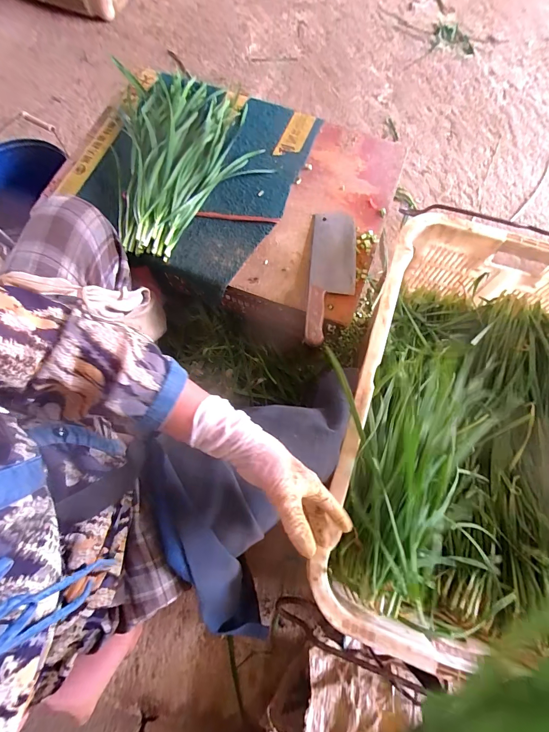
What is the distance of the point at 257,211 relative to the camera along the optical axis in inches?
26.88

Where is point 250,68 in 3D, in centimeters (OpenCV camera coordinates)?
(-9.0, -111.6, 122.8)

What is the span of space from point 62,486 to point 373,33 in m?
2.11

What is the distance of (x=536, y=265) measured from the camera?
0.65 metres

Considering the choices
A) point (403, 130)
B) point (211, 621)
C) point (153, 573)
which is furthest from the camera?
point (403, 130)

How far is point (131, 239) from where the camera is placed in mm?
638

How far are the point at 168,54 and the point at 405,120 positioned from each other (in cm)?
98.6

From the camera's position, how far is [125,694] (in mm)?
702

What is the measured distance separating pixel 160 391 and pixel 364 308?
784 mm

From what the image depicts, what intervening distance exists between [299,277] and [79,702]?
28.65 inches

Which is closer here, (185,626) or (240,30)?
(185,626)

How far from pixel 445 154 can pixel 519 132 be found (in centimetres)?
39.2

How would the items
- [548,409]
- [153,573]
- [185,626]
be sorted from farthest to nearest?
[185,626]
[548,409]
[153,573]

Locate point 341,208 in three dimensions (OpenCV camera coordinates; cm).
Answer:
(14.5, -33.8, 70.3)

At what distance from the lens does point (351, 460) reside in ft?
1.54

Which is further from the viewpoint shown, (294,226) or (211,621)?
(294,226)

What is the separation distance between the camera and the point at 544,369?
0.65 m

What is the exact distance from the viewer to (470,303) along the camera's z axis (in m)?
0.76

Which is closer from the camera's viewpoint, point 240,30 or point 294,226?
point 294,226

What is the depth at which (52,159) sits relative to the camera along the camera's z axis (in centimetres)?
80.2

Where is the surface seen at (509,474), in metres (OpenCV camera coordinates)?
(0.418, 0.194, 0.583)

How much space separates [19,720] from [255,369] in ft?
2.02

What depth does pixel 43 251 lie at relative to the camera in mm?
449
